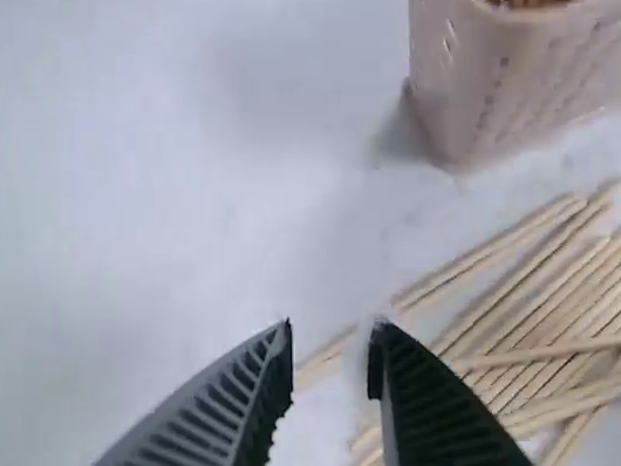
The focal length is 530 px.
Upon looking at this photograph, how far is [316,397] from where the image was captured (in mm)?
297

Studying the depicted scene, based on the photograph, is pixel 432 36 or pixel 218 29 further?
pixel 218 29

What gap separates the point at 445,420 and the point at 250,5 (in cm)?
32.5

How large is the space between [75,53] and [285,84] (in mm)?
150

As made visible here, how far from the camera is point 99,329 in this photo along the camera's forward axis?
31.6 cm

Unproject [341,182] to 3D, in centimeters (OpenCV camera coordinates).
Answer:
(1.9, -3.0, 31.7)

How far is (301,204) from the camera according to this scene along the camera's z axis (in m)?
0.32

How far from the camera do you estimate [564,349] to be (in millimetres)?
281

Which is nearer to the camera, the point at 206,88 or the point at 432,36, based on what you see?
the point at 432,36

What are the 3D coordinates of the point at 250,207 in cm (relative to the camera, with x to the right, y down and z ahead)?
(-3.6, -1.5, 31.9)

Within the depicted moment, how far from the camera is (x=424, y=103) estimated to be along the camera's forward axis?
29.6 centimetres

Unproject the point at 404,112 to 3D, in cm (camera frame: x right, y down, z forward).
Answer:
(5.8, -7.3, 32.4)

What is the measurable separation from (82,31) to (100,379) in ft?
0.77

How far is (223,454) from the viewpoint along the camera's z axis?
9.0 centimetres

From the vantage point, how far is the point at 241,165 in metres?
0.33

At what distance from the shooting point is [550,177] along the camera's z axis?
0.993ft

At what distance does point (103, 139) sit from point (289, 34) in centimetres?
13.7

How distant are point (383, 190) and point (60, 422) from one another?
232 mm

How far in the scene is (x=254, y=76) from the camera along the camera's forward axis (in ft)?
1.11

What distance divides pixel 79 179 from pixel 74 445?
160 millimetres

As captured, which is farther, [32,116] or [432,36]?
[32,116]
